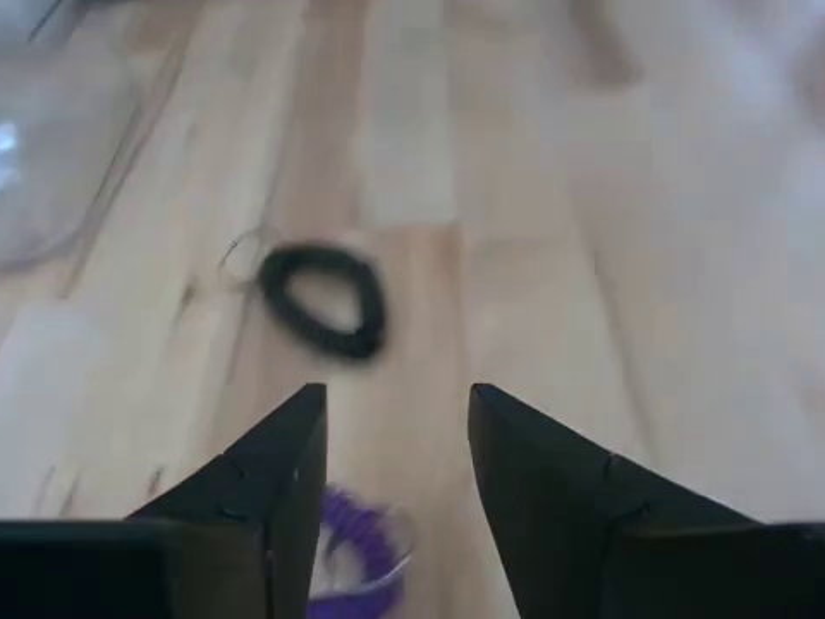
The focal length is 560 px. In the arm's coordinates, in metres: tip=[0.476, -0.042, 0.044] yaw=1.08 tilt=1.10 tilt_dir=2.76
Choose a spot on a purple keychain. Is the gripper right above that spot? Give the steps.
Purple keychain: pixel (365, 537)
Going straight down, the gripper lands at: (431, 514)
Offset right in the picture: about -0.017 m
Offset up in the picture: about -0.004 m
Picture right, in the arm's axes = (cos(yaw), sin(yaw)) = (cos(1.08), sin(1.08)) = (0.471, 0.882)
Picture up, in the arm's axes = (-sin(yaw), cos(yaw)) = (-0.882, 0.471)
Move = offset right * picture right + offset up * picture up = -0.017 * (0.471, 0.882) + (-0.004) * (-0.882, 0.471) = (-0.004, -0.017) m
Target = tip + move = (0.476, -0.042) + (-0.004, -0.017) = (0.472, -0.059) m
Length of the move = sqrt((-0.004)^2 + (-0.017)^2) = 0.017 m
Lined up (within 0.02 m)? 0.017 < 0.02, so yes
